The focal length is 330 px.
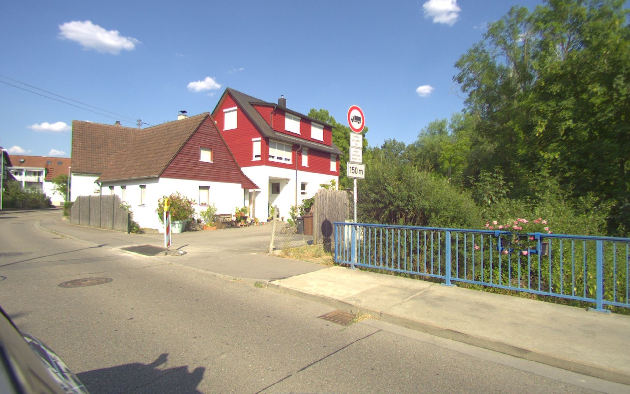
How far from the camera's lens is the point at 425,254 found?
8.72 m

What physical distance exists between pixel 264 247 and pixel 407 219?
6.03 metres

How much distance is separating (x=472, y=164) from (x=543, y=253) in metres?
28.1

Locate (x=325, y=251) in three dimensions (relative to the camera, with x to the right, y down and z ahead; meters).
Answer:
(0.53, 1.78, 10.87)

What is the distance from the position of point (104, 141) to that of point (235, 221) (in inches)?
944

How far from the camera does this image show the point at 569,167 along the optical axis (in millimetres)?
11324

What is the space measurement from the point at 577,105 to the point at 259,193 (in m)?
18.7

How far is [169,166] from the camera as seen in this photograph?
1836cm

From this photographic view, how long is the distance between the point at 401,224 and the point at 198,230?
1464 cm

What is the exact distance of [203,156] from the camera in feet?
67.0

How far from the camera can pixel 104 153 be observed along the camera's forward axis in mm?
34781

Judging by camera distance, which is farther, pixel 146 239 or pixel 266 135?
pixel 266 135

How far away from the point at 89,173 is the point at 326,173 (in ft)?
77.2

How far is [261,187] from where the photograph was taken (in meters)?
24.3

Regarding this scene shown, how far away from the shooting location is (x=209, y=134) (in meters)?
20.6

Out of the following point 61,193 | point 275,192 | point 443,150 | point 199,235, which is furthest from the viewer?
point 61,193

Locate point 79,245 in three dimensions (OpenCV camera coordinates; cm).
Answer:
(-953, 197, 1355)

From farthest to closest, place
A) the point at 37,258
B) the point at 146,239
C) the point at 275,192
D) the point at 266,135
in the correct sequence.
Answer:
the point at 275,192 > the point at 266,135 > the point at 146,239 > the point at 37,258

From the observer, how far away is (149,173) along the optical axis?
1846cm

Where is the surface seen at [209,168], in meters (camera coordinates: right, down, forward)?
(-6.29, -1.64, 20.53)

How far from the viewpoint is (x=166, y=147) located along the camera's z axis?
66.9ft

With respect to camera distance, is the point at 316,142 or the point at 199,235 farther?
the point at 316,142
